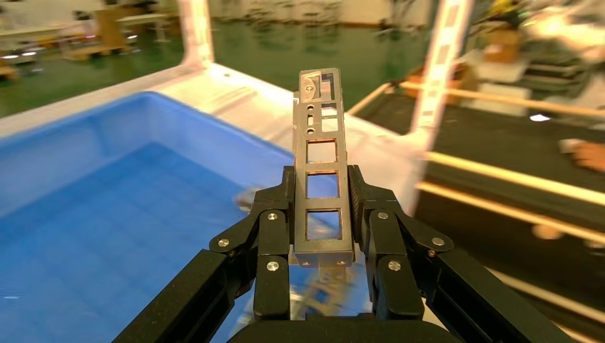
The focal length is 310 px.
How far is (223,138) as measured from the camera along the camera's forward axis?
1.283 feet

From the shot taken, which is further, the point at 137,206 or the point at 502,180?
the point at 502,180

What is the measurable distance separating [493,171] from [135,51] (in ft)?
14.827

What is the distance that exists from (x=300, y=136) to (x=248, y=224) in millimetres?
70

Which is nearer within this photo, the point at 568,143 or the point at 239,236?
the point at 239,236

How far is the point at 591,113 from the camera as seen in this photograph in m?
1.327

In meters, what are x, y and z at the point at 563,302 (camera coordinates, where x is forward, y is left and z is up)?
(1.052, -0.888, -0.435)

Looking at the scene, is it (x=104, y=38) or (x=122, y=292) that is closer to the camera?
(x=122, y=292)

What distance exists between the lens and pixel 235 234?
0.366 feet

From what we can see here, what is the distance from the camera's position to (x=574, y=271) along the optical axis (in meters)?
1.155

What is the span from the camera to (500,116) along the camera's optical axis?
1.440 m

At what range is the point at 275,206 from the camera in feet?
0.421

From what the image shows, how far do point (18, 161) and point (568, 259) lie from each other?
1635mm

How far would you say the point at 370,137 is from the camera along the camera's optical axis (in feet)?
1.827

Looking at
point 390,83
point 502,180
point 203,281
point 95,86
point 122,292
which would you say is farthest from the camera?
point 95,86

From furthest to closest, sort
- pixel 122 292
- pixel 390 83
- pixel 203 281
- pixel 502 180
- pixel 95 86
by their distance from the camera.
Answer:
pixel 95 86 → pixel 390 83 → pixel 502 180 → pixel 122 292 → pixel 203 281

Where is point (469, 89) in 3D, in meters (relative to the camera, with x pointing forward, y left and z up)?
(1.658, -0.895, 0.460)

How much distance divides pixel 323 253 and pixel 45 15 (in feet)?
15.645

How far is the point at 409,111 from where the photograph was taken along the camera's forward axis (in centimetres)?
148.0

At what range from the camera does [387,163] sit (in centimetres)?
50.7

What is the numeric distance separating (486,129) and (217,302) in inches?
57.50

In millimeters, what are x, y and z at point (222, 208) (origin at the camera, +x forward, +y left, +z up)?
(362, 94, -38)

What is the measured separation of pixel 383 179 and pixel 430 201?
1077 mm
